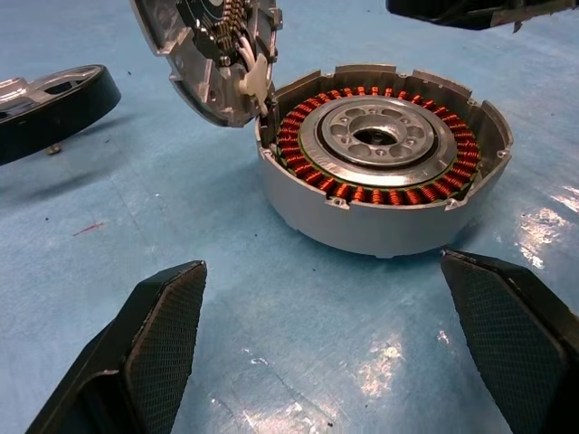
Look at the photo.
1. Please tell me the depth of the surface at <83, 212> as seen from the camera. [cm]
about 15.0cm
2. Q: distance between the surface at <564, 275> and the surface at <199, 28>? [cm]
about 14.4cm
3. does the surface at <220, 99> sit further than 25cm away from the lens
no
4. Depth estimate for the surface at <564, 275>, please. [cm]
about 12.2cm
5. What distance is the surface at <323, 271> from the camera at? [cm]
about 12.8cm
